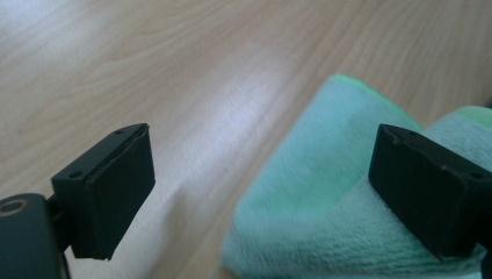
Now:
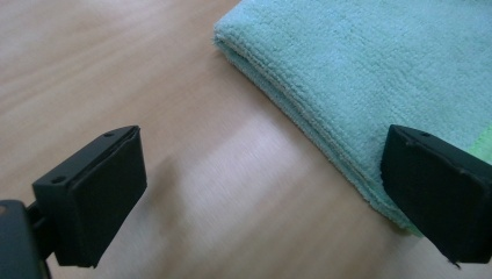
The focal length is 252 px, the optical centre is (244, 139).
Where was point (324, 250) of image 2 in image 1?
out of view
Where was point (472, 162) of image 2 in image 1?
on the gripper
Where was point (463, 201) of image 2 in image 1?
on the gripper
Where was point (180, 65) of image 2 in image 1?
hidden
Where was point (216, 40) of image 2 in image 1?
hidden
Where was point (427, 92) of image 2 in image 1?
[315, 193]
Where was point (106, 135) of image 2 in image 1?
on the gripper
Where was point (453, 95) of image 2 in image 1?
[334, 191]
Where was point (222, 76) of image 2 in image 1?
hidden
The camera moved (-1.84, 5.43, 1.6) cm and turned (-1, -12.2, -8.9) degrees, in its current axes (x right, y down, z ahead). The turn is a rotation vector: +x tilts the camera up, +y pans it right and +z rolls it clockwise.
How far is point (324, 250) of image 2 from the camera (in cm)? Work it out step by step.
Same point in image 1: out of view, so can't triangulate
Depth by eye ≈ 9.3 cm
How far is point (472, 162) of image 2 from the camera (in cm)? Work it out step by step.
Same point in image 1: it moves with the camera, so can't triangulate
Depth by eye ≈ 6.0 cm
